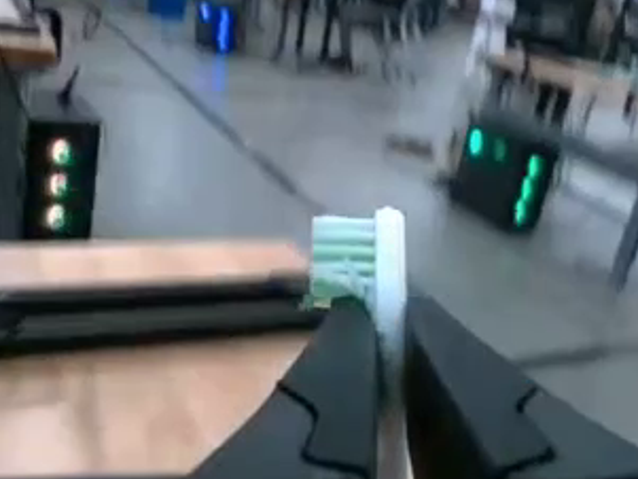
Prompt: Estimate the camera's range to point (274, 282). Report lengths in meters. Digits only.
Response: 0.659

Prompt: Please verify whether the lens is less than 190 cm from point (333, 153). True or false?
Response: False

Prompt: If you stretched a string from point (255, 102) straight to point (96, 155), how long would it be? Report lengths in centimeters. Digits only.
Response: 281.3

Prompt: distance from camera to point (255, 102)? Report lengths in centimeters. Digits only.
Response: 501.2

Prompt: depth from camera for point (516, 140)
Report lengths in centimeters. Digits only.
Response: 338.6

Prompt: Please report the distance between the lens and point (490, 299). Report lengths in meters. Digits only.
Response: 2.762

